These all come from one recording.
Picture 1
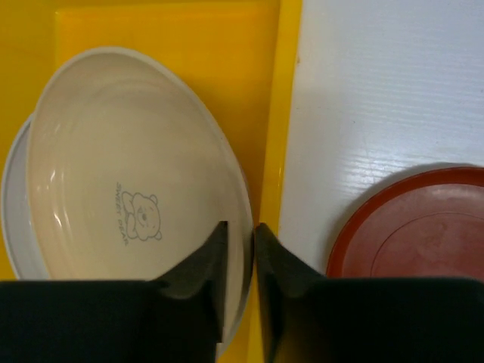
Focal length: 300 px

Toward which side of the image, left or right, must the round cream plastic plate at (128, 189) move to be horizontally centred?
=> Right
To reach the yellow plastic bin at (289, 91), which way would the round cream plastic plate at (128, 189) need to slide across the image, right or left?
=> Right
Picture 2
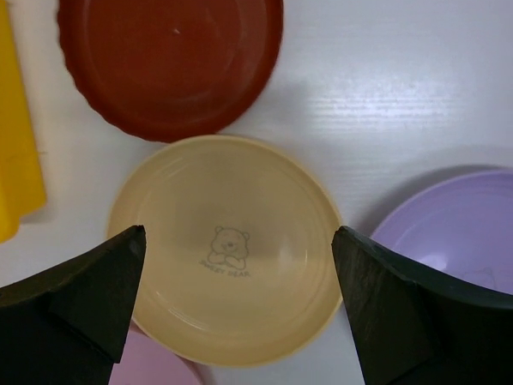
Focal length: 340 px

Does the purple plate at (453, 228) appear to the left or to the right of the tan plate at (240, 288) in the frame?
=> Right
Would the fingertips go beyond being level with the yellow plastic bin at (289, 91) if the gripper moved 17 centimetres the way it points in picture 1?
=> Yep
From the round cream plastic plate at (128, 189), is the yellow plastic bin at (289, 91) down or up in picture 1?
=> Up
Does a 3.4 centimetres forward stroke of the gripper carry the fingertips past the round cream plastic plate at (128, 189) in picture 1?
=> Nope
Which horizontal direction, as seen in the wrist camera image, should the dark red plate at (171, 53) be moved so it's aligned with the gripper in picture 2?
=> Right
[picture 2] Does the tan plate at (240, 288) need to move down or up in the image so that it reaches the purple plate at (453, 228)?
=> Up
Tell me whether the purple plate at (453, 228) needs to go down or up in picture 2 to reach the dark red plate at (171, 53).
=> Up
